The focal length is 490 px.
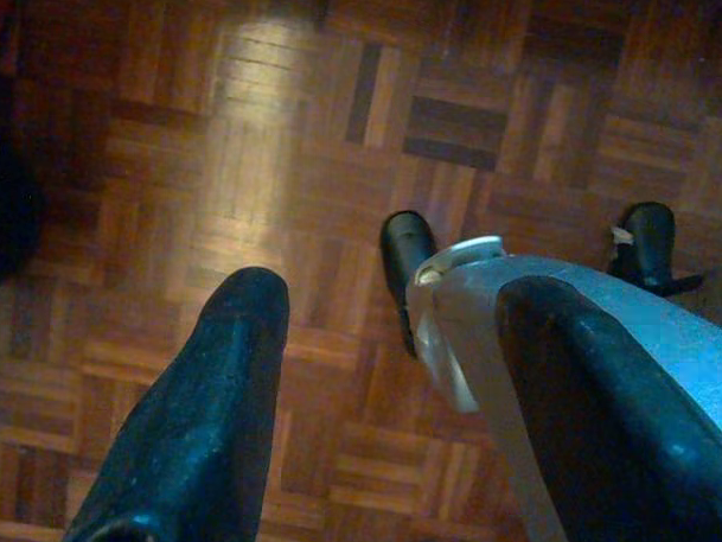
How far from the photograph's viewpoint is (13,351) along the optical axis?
671 mm

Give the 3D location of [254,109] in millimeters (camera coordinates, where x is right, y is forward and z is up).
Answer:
(-137, 615, 207)

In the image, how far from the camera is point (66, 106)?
2.011 feet

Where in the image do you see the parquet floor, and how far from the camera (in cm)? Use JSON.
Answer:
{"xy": [215, 161], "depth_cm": 62.5}

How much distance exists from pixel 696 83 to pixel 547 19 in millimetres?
213

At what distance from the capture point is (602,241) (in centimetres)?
64.7

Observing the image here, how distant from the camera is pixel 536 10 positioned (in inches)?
23.76

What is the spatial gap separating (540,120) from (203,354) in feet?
2.12

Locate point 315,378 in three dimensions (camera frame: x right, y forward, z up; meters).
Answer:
(-0.064, 0.678, -0.151)

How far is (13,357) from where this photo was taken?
0.67m

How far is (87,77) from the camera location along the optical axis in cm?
60.8

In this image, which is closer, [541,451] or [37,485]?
[541,451]

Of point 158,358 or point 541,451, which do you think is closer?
point 541,451

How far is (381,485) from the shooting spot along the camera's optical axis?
707 millimetres

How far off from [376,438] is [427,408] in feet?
0.28

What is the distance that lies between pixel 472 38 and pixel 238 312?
63.1cm

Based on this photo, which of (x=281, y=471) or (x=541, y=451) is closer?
(x=541, y=451)

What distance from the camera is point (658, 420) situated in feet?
0.19
